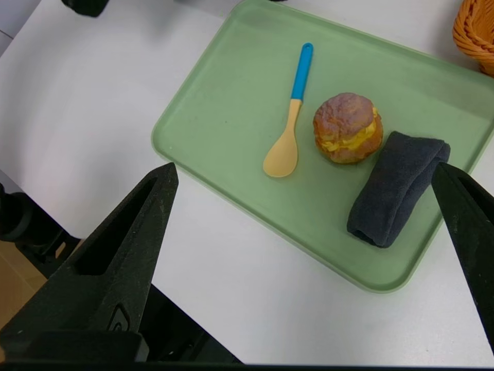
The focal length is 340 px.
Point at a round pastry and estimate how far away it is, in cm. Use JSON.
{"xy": [346, 119], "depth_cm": 34.8}
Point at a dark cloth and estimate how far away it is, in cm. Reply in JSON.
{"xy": [412, 155], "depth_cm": 33.2}
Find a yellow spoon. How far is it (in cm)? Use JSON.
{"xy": [280, 163], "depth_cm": 41.4}
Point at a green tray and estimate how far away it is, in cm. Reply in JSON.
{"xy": [438, 101], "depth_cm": 38.4}
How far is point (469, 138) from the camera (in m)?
0.364
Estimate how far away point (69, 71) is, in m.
0.573
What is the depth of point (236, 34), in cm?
49.0
